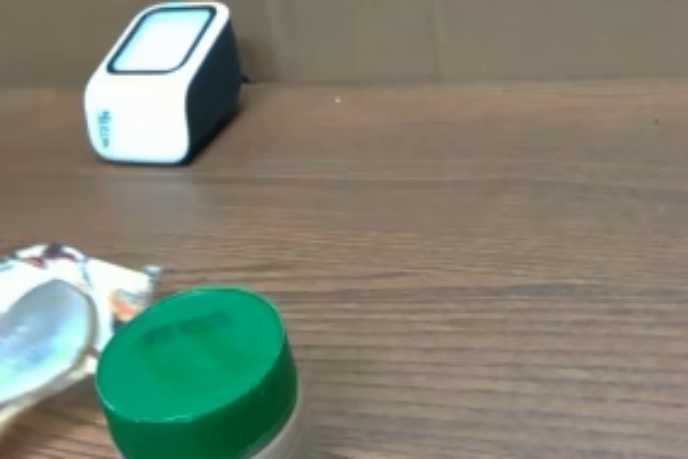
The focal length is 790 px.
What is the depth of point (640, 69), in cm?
59.5
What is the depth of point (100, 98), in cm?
58.4
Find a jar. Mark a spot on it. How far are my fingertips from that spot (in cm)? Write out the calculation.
Where the fingertips would meet: at (339, 407), depth: about 9.5 cm
Jar: at (198, 377), depth: about 25.5 cm
Forward = object depth - fingertip depth = 25.5 - 9.5 = 16.0 cm
Right of the fingertips: about -4.6 cm
Down from the fingertips: about 4.9 cm
Distance = sqrt(forward^2 + right^2 + down^2) = sqrt(16.0^2 + (-4.6)^2 + 4.9^2) = 17.4 cm
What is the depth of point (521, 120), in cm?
56.7
